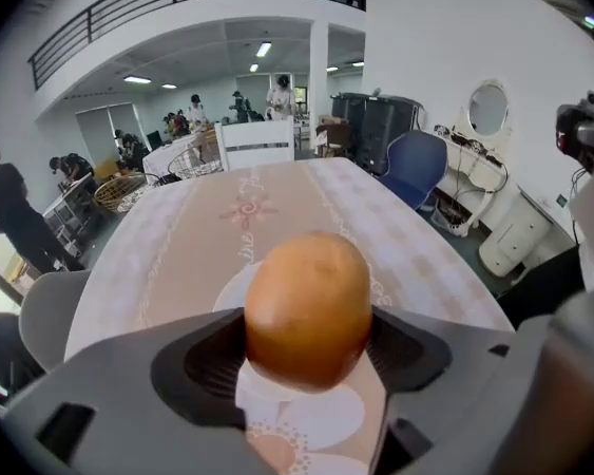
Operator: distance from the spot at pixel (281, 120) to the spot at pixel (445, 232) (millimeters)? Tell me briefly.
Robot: Roughly 1831 mm.
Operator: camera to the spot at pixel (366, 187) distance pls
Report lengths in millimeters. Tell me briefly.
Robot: 354 mm.
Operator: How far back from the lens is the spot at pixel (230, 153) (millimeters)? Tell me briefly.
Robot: About 687 mm from the camera.
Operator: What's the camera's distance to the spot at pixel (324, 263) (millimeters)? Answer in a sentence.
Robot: I'd estimate 70 mm.
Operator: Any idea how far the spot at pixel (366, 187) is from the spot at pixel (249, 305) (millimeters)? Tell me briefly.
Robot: Approximately 375 mm.
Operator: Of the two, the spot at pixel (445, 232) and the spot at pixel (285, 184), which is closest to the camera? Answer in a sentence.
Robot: The closer one is the spot at pixel (285, 184).
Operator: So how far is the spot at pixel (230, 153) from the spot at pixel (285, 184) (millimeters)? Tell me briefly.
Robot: approx 515 mm
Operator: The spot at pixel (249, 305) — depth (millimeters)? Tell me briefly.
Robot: Roughly 73 mm from the viewpoint.
